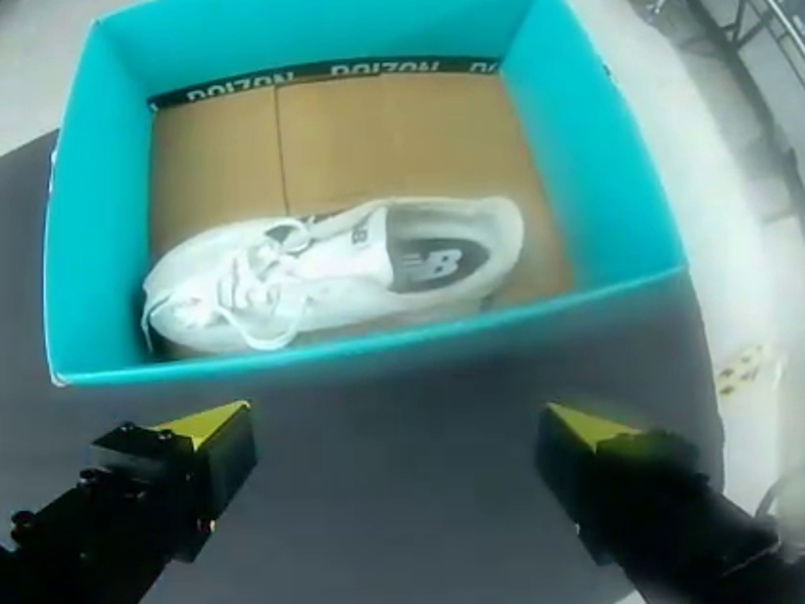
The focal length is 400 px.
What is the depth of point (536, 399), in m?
0.342
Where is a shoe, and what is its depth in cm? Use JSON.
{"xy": [329, 270], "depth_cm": 24.1}
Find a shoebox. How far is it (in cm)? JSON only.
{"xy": [378, 346], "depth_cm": 18.7}
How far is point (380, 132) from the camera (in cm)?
38.3
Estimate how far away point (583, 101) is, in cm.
29.6
